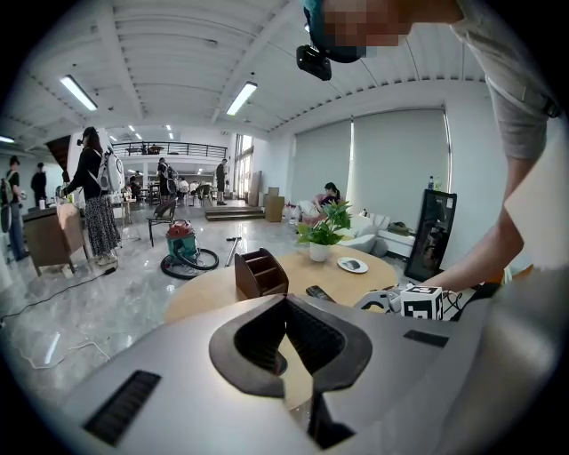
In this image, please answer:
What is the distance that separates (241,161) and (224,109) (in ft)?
8.617

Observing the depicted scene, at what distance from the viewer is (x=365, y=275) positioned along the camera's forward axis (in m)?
0.526

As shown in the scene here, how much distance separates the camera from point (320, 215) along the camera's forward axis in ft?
7.633

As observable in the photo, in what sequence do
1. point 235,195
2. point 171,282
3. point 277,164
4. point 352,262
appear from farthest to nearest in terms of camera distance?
1. point 235,195
2. point 277,164
3. point 171,282
4. point 352,262

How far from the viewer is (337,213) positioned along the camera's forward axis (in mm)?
604

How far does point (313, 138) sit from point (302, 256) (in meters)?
3.416

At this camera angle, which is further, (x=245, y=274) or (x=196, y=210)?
(x=196, y=210)

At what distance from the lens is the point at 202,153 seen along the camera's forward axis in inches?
171.99

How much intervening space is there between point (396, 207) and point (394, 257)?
0.830 meters

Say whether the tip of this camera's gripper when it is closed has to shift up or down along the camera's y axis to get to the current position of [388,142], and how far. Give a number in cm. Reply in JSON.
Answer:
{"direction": "up", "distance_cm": 157.4}

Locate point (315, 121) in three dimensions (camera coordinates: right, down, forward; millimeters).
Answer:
(743, -2488, 2557)

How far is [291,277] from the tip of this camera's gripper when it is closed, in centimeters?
41.7

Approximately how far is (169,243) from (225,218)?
7.866 feet

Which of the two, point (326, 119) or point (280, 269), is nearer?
point (280, 269)

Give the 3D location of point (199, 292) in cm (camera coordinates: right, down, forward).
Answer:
(-26.4, 20.3, 36.2)

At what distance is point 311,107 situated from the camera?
8.038 ft

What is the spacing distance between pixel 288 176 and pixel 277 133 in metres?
1.501

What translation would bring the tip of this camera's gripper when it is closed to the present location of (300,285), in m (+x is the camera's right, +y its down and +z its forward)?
(0.054, 0.151, 0.348)

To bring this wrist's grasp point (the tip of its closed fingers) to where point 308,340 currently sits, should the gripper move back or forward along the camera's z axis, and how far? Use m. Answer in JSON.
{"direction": "back", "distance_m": 0.029}

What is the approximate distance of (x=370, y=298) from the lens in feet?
0.805

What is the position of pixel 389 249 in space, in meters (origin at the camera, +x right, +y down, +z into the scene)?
(1.733, 0.329, 1.827)

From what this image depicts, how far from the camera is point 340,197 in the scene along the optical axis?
239.5cm

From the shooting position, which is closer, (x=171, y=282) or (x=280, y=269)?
(x=280, y=269)

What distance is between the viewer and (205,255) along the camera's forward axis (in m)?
1.508

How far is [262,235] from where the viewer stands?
8.359 ft

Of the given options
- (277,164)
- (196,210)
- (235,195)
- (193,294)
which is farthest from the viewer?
(235,195)

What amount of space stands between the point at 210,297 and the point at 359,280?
559 millimetres
